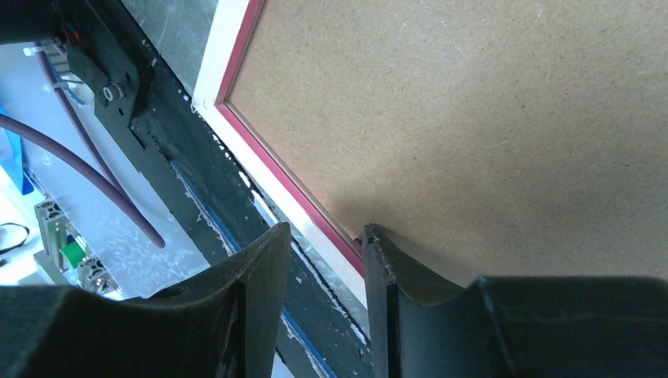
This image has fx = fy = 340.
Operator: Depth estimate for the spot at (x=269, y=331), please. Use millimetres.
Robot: 104 millimeters
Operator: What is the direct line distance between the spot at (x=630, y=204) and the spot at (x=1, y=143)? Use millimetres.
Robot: 742 millimeters
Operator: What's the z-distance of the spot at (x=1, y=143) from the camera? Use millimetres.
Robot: 522 millimeters
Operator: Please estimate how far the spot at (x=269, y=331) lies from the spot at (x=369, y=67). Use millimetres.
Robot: 92 millimeters
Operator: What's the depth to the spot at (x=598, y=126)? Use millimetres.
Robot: 87 millimeters
